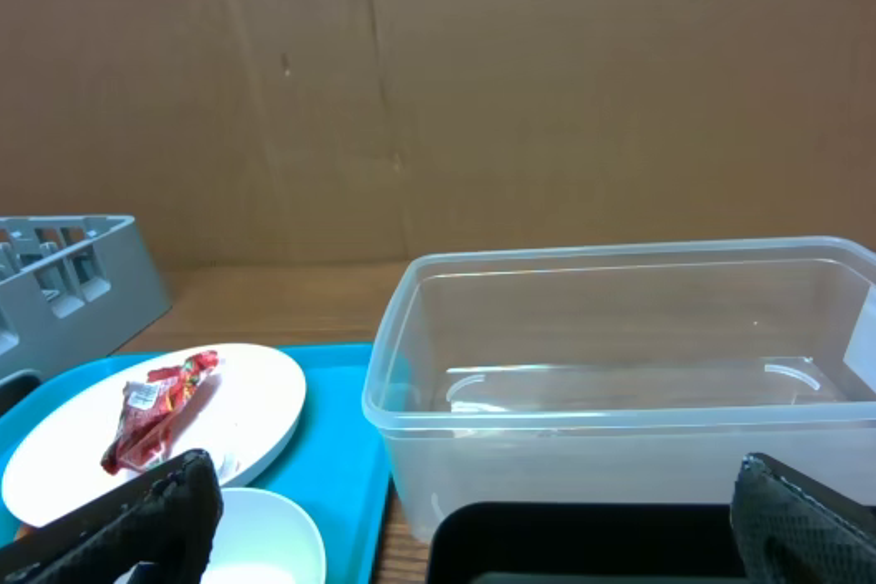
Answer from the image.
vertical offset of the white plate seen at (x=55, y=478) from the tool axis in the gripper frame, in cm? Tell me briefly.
You'd move 18.5 centimetres down.
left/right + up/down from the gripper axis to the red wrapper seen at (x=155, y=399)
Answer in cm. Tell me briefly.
Move 23.7 centimetres to the left and 17.1 centimetres down.
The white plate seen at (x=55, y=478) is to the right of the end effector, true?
No.
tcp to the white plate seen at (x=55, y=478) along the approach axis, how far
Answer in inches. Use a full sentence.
The remaining forward travel before the fingers are even with the white plate seen at (x=55, y=478) is 7.3 inches.
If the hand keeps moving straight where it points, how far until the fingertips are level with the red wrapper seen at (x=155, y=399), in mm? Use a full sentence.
The red wrapper seen at (x=155, y=399) lies ahead of the gripper tips, along the gripper axis, by 250 millimetres.
